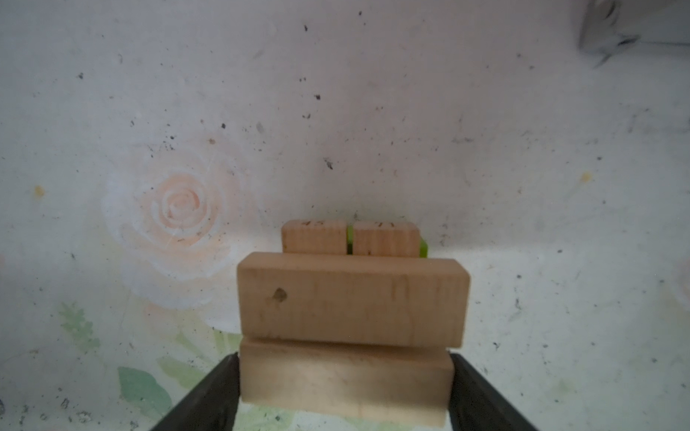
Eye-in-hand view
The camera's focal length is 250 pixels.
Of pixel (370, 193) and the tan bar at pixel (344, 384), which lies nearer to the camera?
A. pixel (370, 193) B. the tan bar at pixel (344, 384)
B
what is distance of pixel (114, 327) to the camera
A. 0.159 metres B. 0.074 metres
A
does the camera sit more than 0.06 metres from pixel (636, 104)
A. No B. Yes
B
